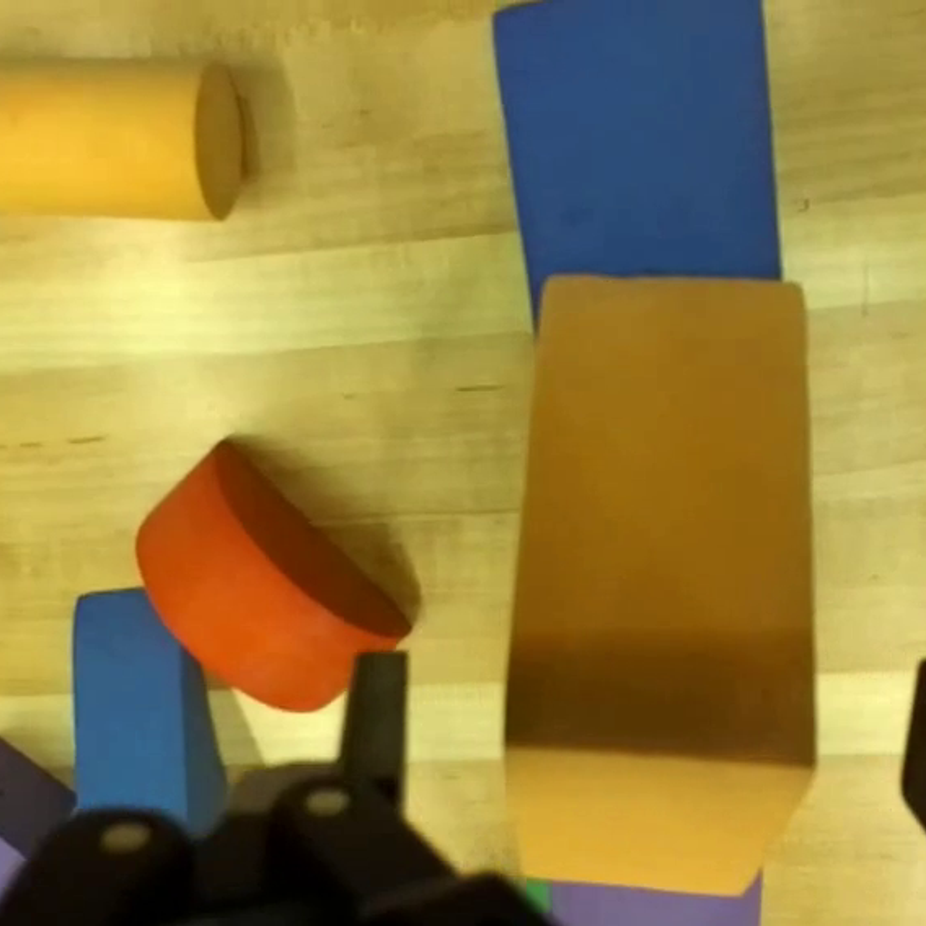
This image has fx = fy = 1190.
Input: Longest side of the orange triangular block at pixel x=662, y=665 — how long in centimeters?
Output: 9.1
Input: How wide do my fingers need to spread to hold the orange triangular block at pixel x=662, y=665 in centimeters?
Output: 3.6
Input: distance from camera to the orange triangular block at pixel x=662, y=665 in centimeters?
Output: 14.6
